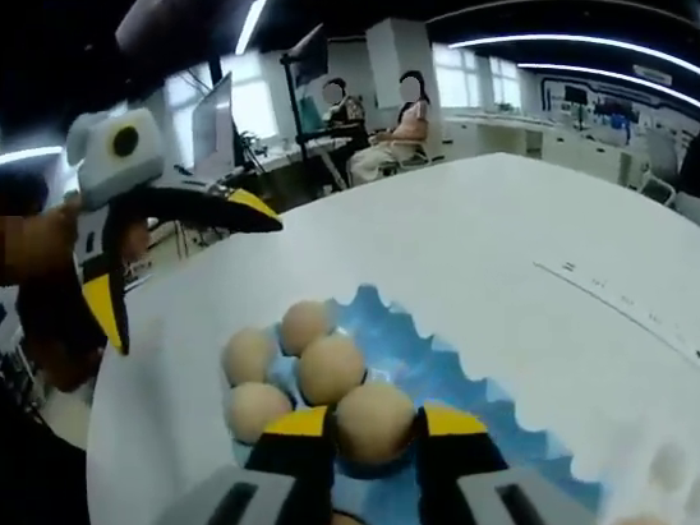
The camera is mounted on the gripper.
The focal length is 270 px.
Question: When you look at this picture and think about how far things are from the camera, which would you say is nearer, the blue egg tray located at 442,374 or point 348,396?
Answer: point 348,396

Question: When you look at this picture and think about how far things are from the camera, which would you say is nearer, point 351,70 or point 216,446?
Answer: point 216,446

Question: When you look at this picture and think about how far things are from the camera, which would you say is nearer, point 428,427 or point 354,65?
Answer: point 428,427

